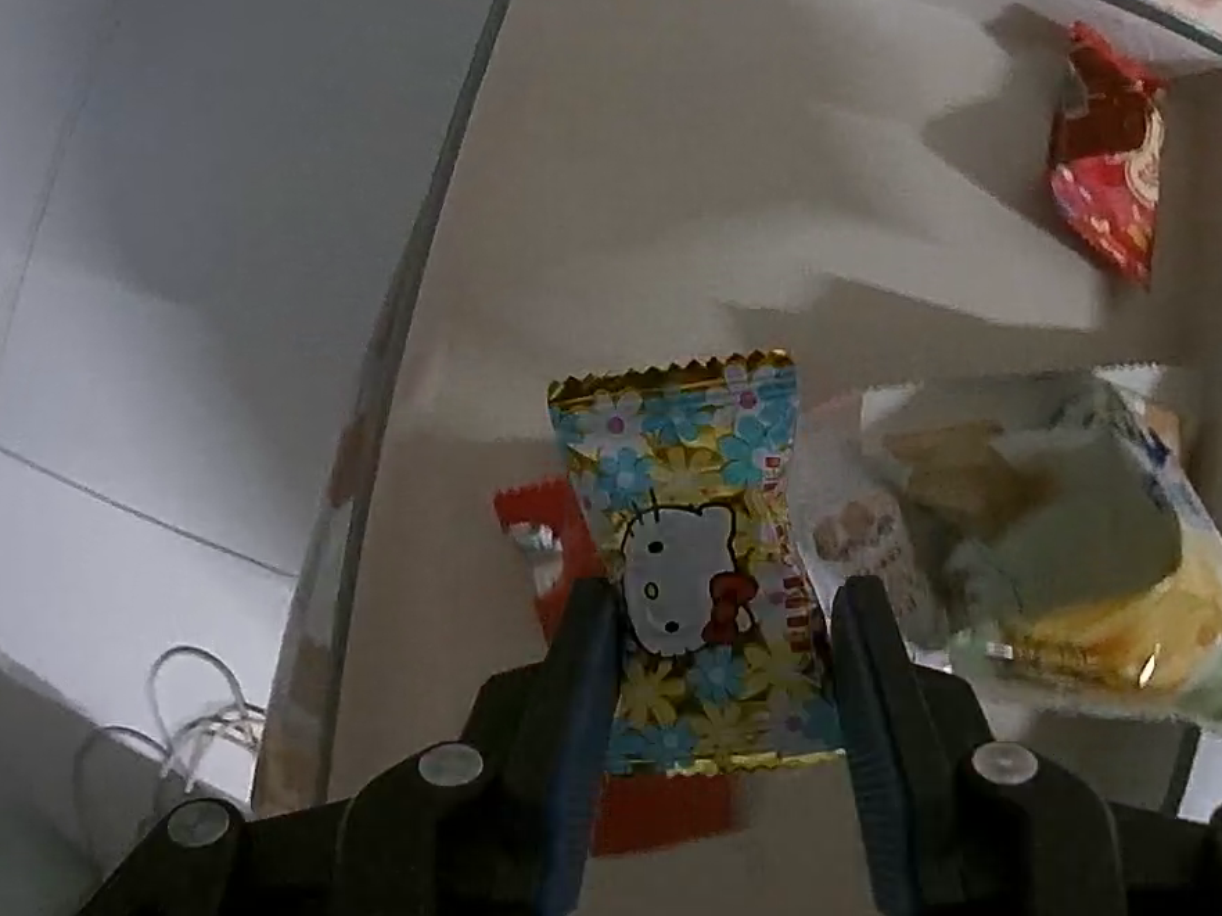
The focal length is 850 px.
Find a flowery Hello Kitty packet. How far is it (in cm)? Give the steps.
Location: (678, 460)
Edge pixels: (669, 367), (727, 770)
Size in the image = sqrt((727 - 669)^2 + (770 - 367)^2) = 407 px
True size: about 5.8 cm
Depth = focal length * true size / size in the image = 850 * 5.8 / 407 = 12.1 cm
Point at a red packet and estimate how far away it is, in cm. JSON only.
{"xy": [1109, 129], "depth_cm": 21.1}
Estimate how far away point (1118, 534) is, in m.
0.15
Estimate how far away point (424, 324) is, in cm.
18.8
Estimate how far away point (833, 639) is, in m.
0.11
